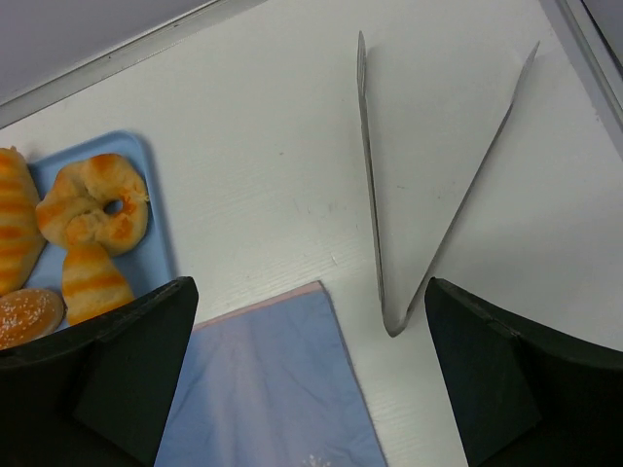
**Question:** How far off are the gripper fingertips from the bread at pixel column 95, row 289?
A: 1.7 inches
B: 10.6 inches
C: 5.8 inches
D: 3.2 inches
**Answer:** B

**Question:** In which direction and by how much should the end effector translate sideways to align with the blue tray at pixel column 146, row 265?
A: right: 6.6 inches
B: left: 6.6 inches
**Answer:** B

